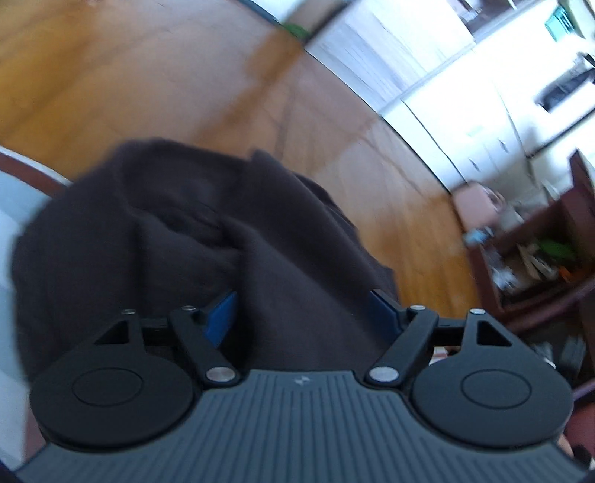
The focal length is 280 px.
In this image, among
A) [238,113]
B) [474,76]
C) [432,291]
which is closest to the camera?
[238,113]

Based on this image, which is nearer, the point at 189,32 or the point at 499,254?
the point at 189,32

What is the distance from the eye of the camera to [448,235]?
1.02m

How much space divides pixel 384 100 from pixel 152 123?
106.1 cm

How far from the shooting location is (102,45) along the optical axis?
0.955 ft

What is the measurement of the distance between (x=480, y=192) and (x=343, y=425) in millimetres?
1569

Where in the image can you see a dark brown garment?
(193, 237)

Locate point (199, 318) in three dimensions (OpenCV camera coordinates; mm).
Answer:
(-38, 32, 98)

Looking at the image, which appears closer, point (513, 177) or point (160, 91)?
point (160, 91)

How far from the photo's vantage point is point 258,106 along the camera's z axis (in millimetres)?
501

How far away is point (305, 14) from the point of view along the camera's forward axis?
0.88 m

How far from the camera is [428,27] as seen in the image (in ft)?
2.64

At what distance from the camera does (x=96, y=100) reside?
0.854 feet

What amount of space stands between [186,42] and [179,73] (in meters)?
0.14

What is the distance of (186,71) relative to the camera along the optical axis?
40.6 centimetres

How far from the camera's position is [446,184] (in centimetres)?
137.6

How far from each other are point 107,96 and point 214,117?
7.01 inches

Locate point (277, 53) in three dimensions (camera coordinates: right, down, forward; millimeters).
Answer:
(-74, -557, 728)
